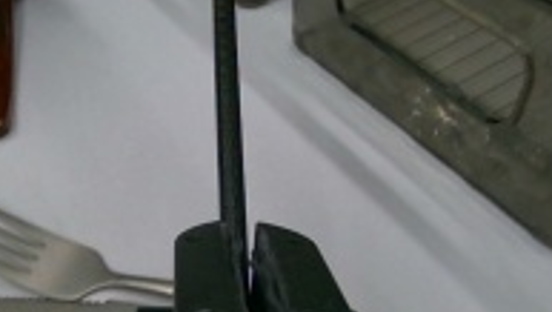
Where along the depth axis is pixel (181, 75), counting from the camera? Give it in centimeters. 28.2 cm
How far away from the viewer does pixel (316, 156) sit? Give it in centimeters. 24.6 cm
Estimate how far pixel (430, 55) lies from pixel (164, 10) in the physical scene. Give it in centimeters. 13.0 cm
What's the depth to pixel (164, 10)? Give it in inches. 12.5 in
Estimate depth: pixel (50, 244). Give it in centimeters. 21.6 cm
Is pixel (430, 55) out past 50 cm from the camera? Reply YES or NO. NO
